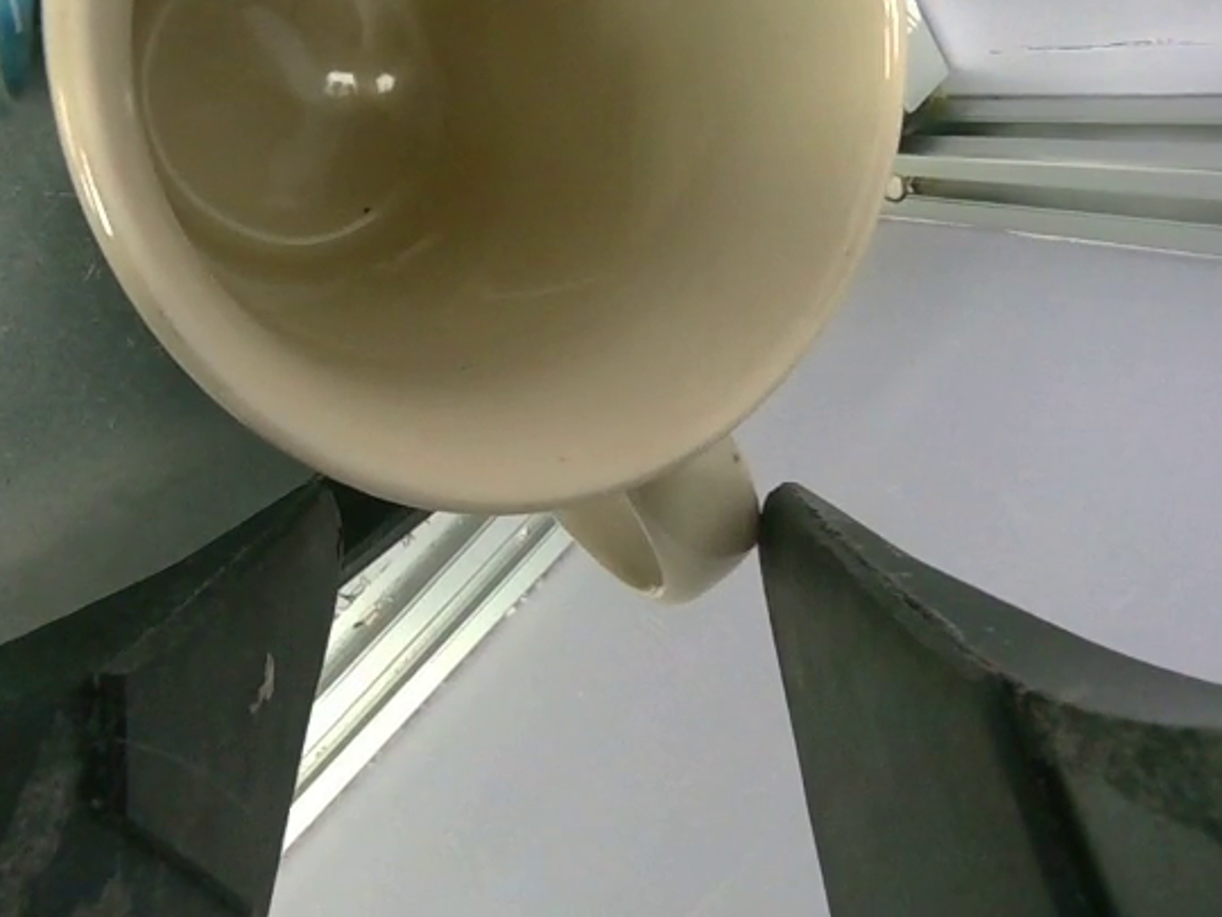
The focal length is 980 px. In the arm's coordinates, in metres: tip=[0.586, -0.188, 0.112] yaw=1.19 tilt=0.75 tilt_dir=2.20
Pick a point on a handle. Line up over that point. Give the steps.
Handle: at (666, 533)
Going straight down, the gripper lands at: (547, 505)
Gap right in the image ~ 0.008 m
Gap up in the image ~ 0.002 m
Image right, in the arm's axes = (cos(yaw), sin(yaw)) = (cos(1.19), sin(1.19)) = (0.372, 0.928)
Image up, in the arm's axes = (-sin(yaw), cos(yaw)) = (-0.928, 0.372)
Move = gap right * image right + gap up * image up = 0.008 * (0.372, 0.928) + 0.002 * (-0.928, 0.372) = (0.001, 0.008) m
Target = tip + move = (0.586, -0.188) + (0.001, 0.008) = (0.587, -0.180) m
Distance to move = sqrt(0.001**2 + 0.008**2) = 0.008 m
Lined up to begin with (within 0.02 m)? 0.008 < 0.02, so yes
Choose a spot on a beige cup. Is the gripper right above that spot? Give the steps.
Beige cup: at (480, 69)
Going straight down, the gripper lands at: (547, 505)
Gap right in the image ~ 0.016 m, after correcting for the viewing angle (in raw pixels, the point is left of the landing spot)
Gap up in the image ~ 0.067 m
Image right, in the arm's axes = (cos(yaw), sin(yaw)) = (cos(1.19), sin(1.19)) = (0.372, 0.928)
Image up, in the arm's axes = (-sin(yaw), cos(yaw)) = (-0.928, 0.372)
Move = gap right * image right + gap up * image up = 0.016 * (0.372, 0.928) + 0.067 * (-0.928, 0.372) = (-0.056, 0.040) m
Target = tip + move = (0.586, -0.188) + (-0.056, 0.040) = (0.530, -0.148) m
Distance to move = sqrt((-0.056)**2 + 0.040**2) = 0.069 m
Lined up (within 0.02 m)? 0.069 >= 0.02, so no
